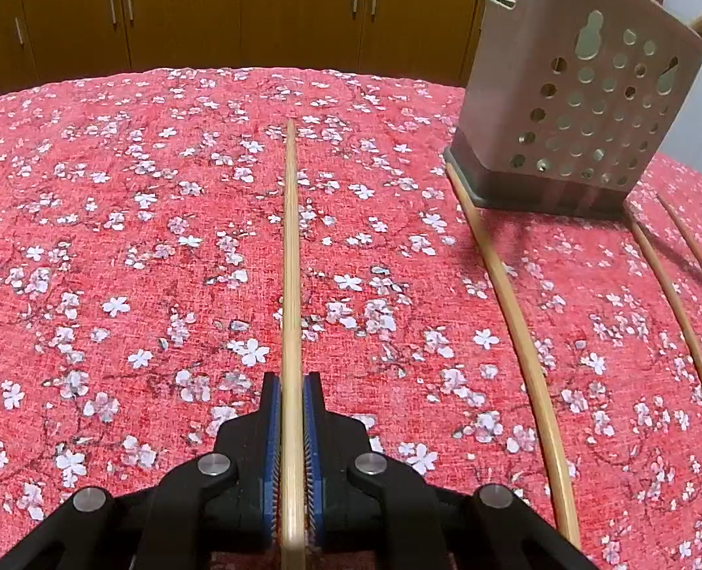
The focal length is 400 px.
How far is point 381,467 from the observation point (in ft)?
0.249

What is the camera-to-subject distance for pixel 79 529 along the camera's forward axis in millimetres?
48

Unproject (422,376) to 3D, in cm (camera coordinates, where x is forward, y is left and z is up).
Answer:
(13.9, -2.6, -3.2)

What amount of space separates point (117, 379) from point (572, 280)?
0.676ft

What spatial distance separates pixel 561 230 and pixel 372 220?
116 mm

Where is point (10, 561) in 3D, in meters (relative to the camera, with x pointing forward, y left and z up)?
(0.035, 0.052, -0.046)

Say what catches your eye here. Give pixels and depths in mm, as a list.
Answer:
- pale bamboo chopstick (291, 266): 152 mm
- beige perforated utensil holder (578, 102): 163 mm

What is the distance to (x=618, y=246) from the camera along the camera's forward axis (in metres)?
0.214

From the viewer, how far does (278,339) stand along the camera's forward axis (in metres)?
0.140

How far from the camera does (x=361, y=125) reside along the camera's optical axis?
0.246m

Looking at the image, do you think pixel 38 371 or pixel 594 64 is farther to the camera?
pixel 594 64

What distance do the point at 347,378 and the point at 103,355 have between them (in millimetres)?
88

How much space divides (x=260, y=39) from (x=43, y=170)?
3.754 ft

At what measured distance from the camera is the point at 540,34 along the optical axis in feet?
0.441

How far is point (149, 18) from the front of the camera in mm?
932

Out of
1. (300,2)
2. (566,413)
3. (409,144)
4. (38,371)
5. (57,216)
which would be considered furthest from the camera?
(300,2)

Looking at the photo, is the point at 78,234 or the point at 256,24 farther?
the point at 256,24

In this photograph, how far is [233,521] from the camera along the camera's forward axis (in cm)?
6.1
